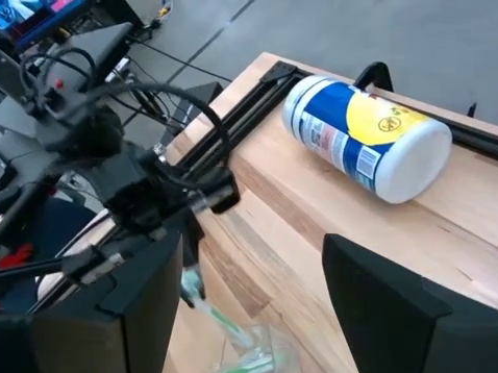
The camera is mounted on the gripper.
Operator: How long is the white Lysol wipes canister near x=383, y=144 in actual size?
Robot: 22.6 cm
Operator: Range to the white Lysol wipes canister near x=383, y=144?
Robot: 38.1 cm
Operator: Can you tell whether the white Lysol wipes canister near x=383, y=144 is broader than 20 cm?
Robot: no
